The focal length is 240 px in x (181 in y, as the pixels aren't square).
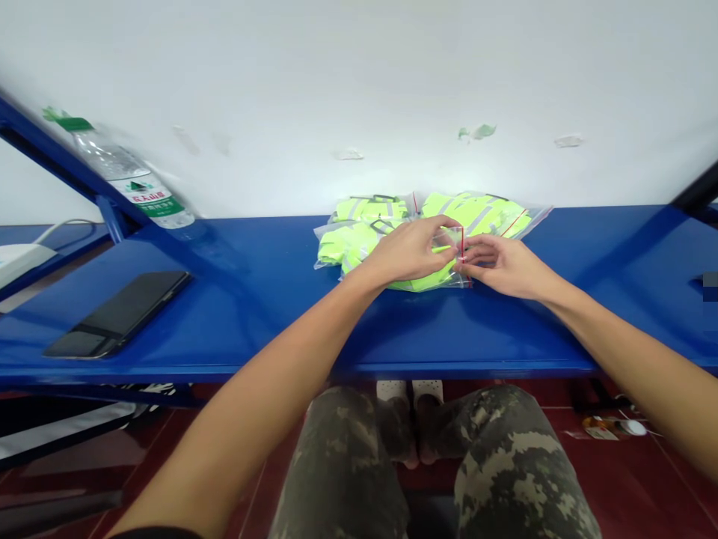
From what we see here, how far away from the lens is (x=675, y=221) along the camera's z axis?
0.397 metres

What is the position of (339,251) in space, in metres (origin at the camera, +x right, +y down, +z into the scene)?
(-0.025, -0.035, 0.348)

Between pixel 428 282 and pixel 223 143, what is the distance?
45.2 cm

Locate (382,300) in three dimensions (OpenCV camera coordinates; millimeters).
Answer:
(38, 66, 371)

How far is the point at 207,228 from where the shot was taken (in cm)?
61.3

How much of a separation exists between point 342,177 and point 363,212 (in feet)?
0.323

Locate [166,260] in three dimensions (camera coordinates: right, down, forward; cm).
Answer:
(-46.3, -3.0, 66.7)

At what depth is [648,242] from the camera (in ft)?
1.419

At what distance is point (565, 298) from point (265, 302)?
637 millimetres

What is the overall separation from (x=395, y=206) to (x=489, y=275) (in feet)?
0.887

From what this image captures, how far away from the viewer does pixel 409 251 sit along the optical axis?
0.228 meters

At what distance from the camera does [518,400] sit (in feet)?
1.256

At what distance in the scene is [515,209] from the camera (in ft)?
1.087

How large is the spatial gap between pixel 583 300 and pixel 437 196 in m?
0.313

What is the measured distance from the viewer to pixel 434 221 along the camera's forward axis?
24.3 cm

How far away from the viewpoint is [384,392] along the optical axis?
0.832m

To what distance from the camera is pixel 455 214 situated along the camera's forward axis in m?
0.357
